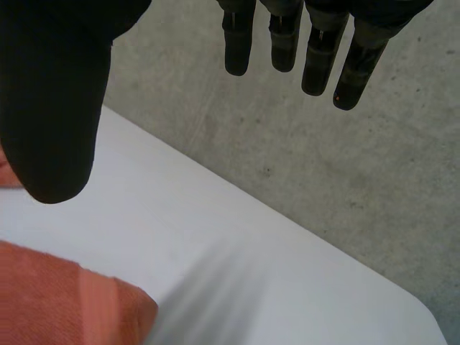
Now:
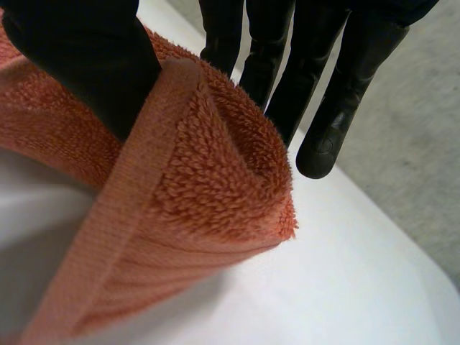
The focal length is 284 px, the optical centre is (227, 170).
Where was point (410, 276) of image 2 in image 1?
[374, 333]
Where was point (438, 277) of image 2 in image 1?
[410, 313]
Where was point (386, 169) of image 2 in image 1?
[336, 213]
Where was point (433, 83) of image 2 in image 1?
[351, 129]
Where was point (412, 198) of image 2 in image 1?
[367, 234]
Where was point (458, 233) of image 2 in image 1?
[418, 259]
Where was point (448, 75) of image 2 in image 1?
[361, 120]
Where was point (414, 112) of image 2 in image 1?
[343, 157]
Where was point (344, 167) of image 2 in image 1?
[298, 220]
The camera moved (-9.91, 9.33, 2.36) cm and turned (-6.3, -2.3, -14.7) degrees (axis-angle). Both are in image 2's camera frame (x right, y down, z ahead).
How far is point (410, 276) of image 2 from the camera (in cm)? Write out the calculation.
Same point in image 1: (374, 333)
Lens distortion: small
With the camera's turn undone = (374, 333) rotated by (6.3, 2.3, 14.7) degrees = (338, 328)
Disparity in x = 338 - 410 = -72 px
Pixels from centre = 338 - 227 = 111 px
Depth = (focal length * move right - pixels from centre * move ahead) / disparity = (284 * (-9.91) - 111 * 2.36) / (-72) = (-2814.44 - 261.96) / (-72) = -3076.4 / (-72) = 42.7 cm
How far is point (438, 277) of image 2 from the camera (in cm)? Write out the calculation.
Same point in image 1: (410, 313)
Lens distortion: small
With the camera's turn undone = (410, 313) rotated by (6.3, 2.3, 14.7) degrees = (378, 320)
Disparity in x = 378 - 438 = -60 px
Pixels from centre = 378 - 227 = 151 px
Depth = (focal length * move right - pixels from centre * move ahead) / disparity = (284 * (-9.91) - 151 * 2.36) / (-60) = (-2814.44 - 356.36) / (-60) = -3170.8 / (-60) = 52.8 cm
